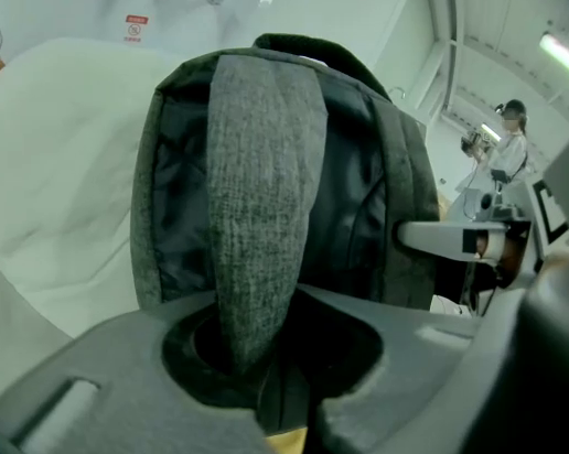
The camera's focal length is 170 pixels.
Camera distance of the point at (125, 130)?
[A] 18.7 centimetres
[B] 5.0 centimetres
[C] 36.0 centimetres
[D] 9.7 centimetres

D

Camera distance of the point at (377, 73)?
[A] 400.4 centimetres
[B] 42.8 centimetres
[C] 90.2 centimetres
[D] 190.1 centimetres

C

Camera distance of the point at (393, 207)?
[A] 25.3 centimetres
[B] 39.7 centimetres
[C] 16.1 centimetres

C

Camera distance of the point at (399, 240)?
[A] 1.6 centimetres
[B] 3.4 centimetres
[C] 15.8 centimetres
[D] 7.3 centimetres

C

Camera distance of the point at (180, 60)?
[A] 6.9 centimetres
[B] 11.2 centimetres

B

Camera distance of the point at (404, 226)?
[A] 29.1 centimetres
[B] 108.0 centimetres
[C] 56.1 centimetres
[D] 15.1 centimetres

D

